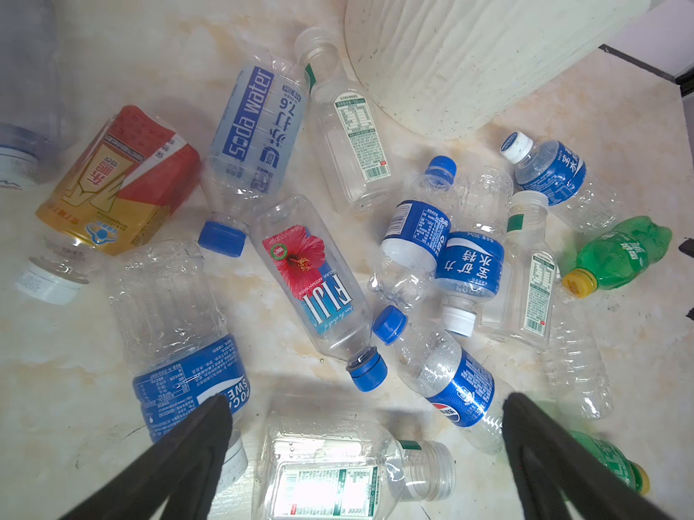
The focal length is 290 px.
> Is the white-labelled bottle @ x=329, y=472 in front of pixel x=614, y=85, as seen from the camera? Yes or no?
Yes.
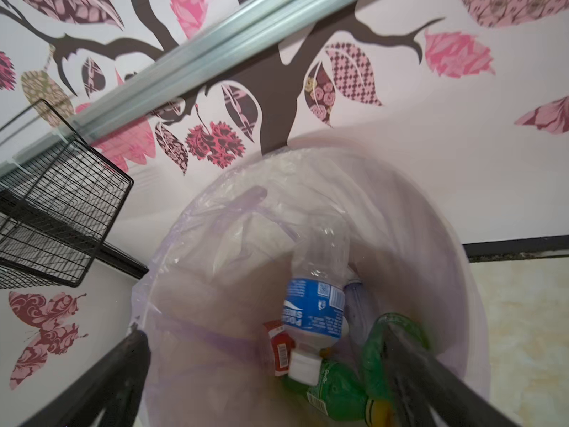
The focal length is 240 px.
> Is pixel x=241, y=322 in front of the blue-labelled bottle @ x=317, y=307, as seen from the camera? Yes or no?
No.
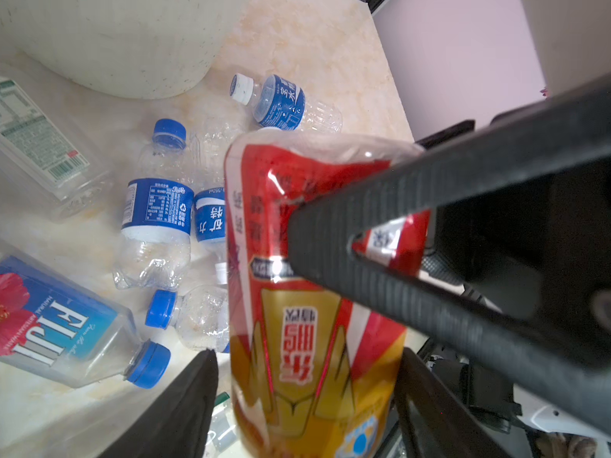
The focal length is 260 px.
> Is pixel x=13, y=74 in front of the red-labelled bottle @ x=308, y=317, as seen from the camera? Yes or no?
No.
